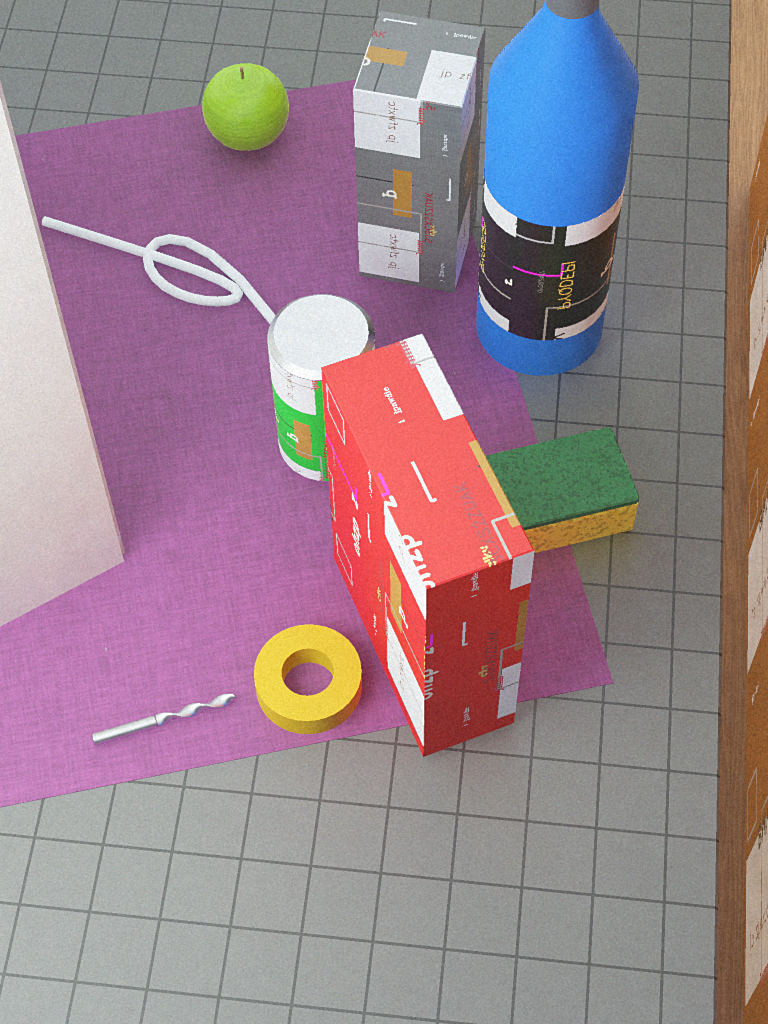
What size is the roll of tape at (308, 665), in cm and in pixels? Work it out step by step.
Real size ≈ 6.8 cm
Edges: (308, 624), (308, 733)
Apparent size = 733 − 624 = 109 px
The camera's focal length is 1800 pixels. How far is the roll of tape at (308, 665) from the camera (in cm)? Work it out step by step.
Distance from the camera = focal length × real size / apparent size = 1800 × 6.8 / 109 = 112.3 cm
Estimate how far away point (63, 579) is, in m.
1.136
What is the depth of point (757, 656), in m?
1.810
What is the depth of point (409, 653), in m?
1.014
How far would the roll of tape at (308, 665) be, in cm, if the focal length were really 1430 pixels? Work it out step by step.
Distance from the camera = focal length × real size / apparent size = 1430 × 6.8 / 109 = 89.2 cm
